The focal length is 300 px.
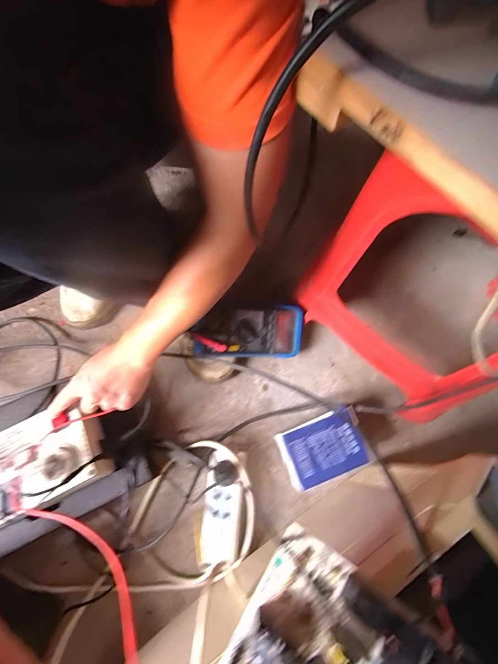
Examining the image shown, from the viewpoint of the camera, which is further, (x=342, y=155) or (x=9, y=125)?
(x=342, y=155)

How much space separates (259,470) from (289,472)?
0.051 metres

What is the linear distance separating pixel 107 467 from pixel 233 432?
0.668 ft

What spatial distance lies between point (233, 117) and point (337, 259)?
0.846ft

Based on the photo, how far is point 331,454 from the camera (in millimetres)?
444

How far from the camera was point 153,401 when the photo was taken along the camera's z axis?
543 mm

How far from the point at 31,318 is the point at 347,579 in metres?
0.649

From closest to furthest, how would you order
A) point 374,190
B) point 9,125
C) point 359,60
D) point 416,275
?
1. point 9,125
2. point 359,60
3. point 374,190
4. point 416,275

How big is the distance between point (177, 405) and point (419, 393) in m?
0.395

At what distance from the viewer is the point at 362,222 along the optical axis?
360 millimetres

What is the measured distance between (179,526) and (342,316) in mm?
423

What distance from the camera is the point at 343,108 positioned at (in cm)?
20.1

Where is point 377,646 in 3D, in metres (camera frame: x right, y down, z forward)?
(0.082, 0.199, 0.191)

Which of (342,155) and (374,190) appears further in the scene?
(342,155)

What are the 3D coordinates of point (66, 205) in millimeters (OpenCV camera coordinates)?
(-109, -75, 179)

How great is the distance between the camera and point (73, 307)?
56.1cm

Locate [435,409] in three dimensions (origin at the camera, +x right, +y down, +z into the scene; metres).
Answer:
(0.307, 0.127, 0.498)

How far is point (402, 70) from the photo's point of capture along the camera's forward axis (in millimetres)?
170

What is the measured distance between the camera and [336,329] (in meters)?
0.499

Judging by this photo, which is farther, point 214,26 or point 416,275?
point 416,275

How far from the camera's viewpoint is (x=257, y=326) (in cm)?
52.8

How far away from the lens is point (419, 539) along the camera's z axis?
22.3 cm

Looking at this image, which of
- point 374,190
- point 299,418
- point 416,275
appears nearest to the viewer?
point 374,190
